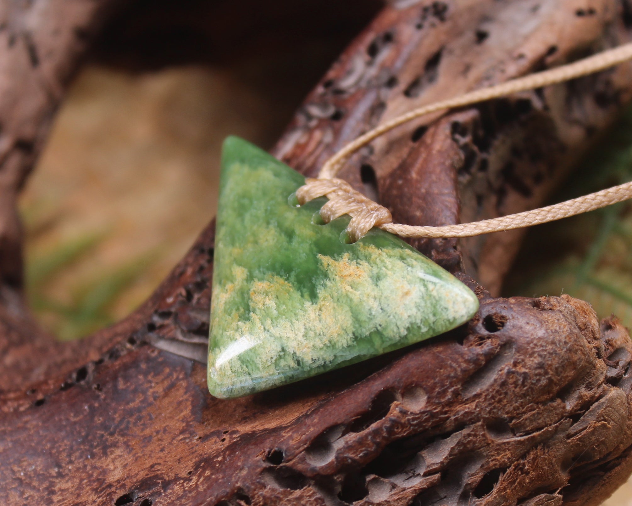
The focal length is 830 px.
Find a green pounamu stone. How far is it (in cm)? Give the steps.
Pixel: (310, 285)
Opposite edges: (215, 247), (441, 333)
Size in pixels = √((441 - 215)² + (333 - 247)²) = 242 px
Actual size ≈ 3.2 cm
Distance = focal length · actual size / size in pixels = 830 · 3.2 / 242 = 11.0 cm
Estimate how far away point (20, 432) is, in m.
0.118
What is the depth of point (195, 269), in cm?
12.6
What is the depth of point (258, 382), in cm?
11.0
